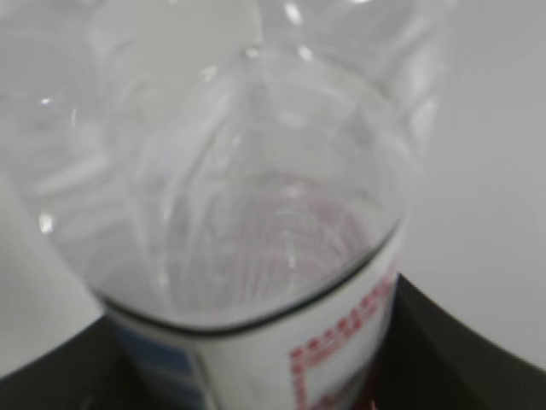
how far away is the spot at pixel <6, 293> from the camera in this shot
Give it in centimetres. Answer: approximately 21.4 centimetres
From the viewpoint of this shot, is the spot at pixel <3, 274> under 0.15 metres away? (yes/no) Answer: no
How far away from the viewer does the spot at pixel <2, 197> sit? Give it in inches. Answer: approximately 8.7 inches
